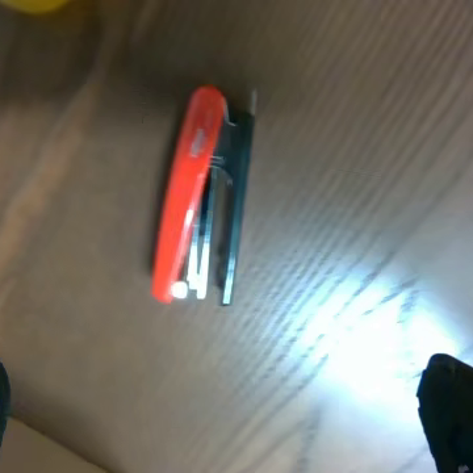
**How far are you from the stapler at (217, 129)? Measure from the fingertips. Measure in cm.**
12.1 cm.

